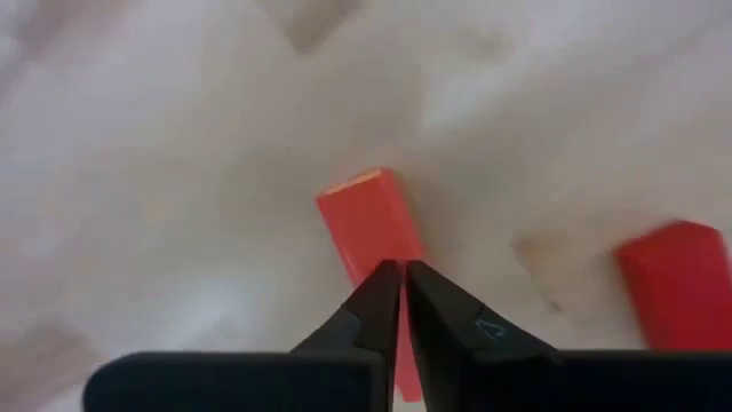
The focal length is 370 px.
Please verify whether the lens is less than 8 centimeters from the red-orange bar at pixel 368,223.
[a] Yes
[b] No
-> b
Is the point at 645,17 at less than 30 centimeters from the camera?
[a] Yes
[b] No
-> a
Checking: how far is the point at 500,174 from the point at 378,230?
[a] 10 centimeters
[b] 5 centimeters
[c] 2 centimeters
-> b
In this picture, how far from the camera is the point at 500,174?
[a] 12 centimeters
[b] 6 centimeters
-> a
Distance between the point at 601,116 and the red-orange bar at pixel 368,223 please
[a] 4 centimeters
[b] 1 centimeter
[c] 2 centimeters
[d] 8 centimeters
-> d
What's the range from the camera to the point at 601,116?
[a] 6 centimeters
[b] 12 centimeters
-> b
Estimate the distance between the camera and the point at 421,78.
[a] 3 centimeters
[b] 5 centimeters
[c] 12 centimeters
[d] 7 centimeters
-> c
